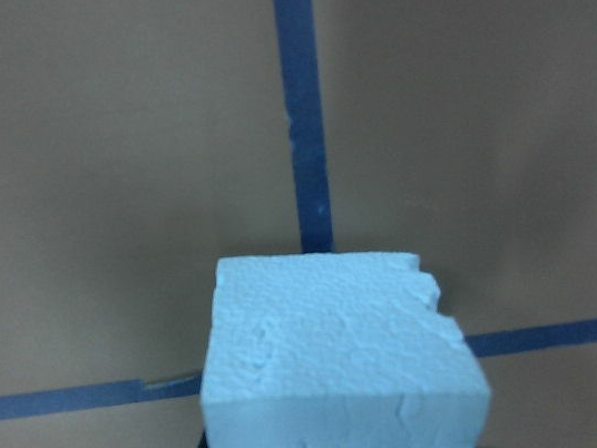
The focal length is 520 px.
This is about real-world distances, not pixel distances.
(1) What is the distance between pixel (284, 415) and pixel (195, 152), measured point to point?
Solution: About 9.8 centimeters.
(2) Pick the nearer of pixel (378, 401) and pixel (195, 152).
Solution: Pixel (378, 401) is the nearer one.
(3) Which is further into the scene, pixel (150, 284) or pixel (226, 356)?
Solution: It's pixel (150, 284).
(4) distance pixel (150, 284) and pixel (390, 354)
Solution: About 10.4 centimeters, straight-line.
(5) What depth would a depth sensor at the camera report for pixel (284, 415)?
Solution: Roughly 10.1 centimeters from the viewpoint.
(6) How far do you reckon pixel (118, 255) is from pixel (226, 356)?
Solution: Looks like 8.7 centimeters.
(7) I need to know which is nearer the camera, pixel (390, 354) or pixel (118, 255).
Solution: Pixel (390, 354) is nearer.
